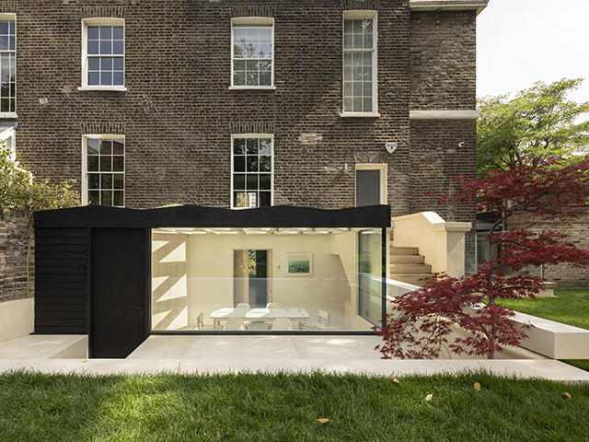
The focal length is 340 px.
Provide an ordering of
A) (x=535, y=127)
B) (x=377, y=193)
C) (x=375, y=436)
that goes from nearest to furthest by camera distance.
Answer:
(x=375, y=436), (x=377, y=193), (x=535, y=127)

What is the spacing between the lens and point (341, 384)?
378 centimetres

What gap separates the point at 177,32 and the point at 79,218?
7419mm

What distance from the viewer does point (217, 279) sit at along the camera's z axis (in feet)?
21.9

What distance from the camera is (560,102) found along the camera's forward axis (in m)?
18.8

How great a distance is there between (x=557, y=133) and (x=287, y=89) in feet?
53.4

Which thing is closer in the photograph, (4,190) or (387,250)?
(4,190)

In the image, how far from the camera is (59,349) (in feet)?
18.5

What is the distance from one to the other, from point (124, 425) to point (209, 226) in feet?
12.8

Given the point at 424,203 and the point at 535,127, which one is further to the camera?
the point at 535,127

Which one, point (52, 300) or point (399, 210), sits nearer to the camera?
point (52, 300)

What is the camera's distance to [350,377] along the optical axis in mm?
3918

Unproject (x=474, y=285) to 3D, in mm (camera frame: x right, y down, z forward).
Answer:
(2599, 937, 4855)

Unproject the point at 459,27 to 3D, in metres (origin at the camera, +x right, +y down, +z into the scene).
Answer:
(5.72, -6.71, 11.65)

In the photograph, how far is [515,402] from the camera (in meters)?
3.43

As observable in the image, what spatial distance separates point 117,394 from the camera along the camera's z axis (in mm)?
3445

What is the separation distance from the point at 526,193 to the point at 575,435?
2.87 metres

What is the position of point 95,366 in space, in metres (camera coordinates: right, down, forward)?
(-2.49, 1.82, 4.20)

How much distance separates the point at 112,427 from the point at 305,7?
12.0m

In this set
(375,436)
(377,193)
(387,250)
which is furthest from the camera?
(377,193)

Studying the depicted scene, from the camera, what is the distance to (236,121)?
431 inches

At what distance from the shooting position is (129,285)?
651 centimetres

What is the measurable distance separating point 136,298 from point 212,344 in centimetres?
184
